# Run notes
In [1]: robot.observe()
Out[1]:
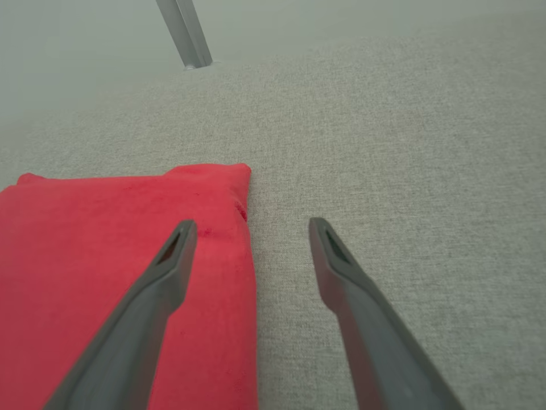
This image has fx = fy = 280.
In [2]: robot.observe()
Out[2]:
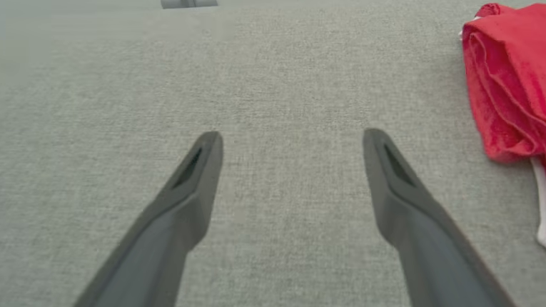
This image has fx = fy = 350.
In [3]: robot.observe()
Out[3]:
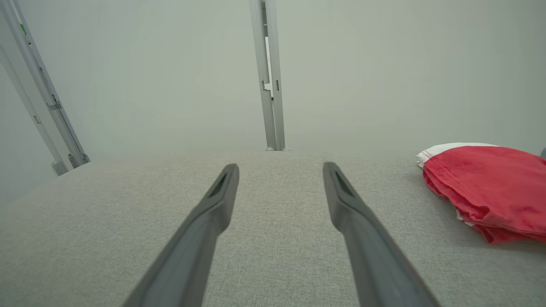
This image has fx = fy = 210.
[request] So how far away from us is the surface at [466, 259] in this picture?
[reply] 21.9 centimetres or so.
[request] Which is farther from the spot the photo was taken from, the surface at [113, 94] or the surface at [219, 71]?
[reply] I think the surface at [113, 94].
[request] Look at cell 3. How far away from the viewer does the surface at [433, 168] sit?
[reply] About 31.7 centimetres.
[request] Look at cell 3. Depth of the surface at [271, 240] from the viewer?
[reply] About 26.6 centimetres from the camera.
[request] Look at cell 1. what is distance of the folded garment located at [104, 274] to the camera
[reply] It's roughly 14.3 centimetres from the lens.
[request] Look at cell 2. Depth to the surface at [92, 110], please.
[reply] It's about 22.9 centimetres away.
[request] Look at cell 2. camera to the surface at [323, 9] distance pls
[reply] Looks like 29.6 centimetres.
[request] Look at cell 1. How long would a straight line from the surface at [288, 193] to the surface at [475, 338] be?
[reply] They're about 12.2 centimetres apart.
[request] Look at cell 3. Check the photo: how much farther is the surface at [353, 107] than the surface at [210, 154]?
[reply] It's 20.9 centimetres deeper.
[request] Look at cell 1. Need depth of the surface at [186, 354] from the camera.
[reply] The camera is 11.9 centimetres from the surface at [186, 354].
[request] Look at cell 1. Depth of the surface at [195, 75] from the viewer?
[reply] About 34.2 centimetres.
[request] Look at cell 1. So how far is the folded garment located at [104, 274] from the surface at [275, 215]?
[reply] 10.7 centimetres
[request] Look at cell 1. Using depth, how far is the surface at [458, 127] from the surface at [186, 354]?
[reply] I get 22.5 centimetres.
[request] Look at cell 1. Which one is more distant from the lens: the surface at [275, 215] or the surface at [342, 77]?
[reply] The farther one is the surface at [342, 77].
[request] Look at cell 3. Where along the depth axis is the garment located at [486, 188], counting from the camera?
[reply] Its depth is about 24.2 centimetres.
